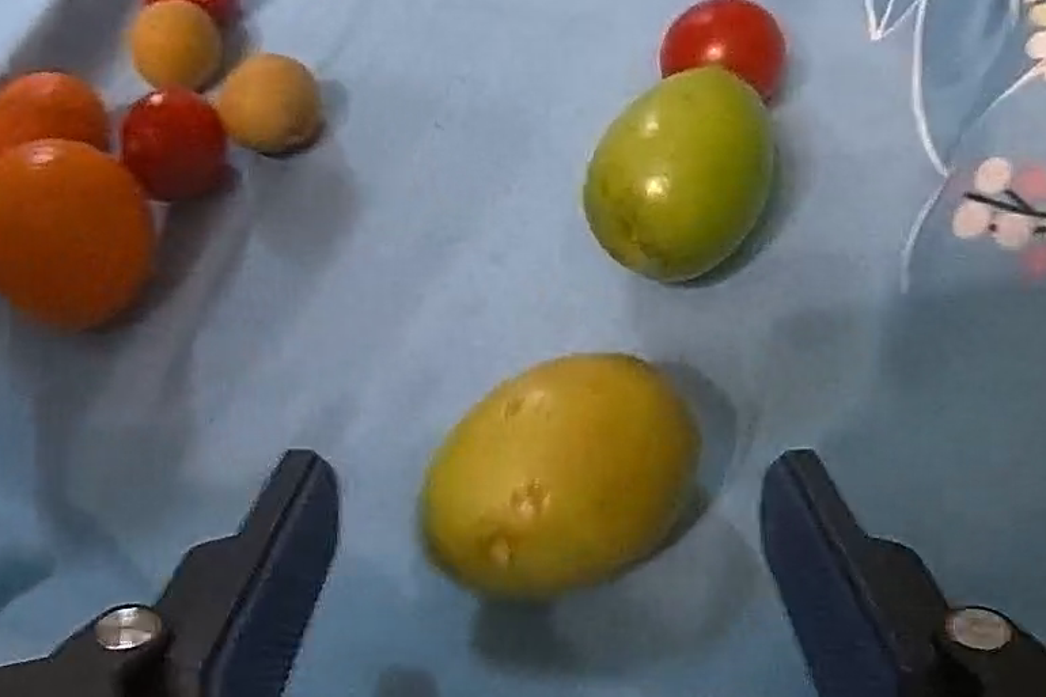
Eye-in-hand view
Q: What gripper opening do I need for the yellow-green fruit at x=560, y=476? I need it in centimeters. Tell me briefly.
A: In reality, the yellow-green fruit at x=560, y=476 is 4.6 cm wide.
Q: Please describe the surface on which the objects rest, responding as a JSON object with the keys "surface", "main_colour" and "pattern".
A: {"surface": "cloth", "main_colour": "light blue", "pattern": "white lines and pink and white floral or berry-like shapes near the right edge"}
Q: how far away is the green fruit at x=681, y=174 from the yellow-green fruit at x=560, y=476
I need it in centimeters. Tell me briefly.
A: Straight-line distance, the yellow-green fruit at x=560, y=476 to the green fruit at x=681, y=174: 6.1 cm.
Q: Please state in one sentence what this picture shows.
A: Two dark gripper jaws are positioned on either side of a yellow oval fruit-like object, with green, red, orange and pale yellow rounded objects lying beyond it on a light blue cloth.
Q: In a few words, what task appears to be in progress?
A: Grasping a yellow oval fruit-like object.
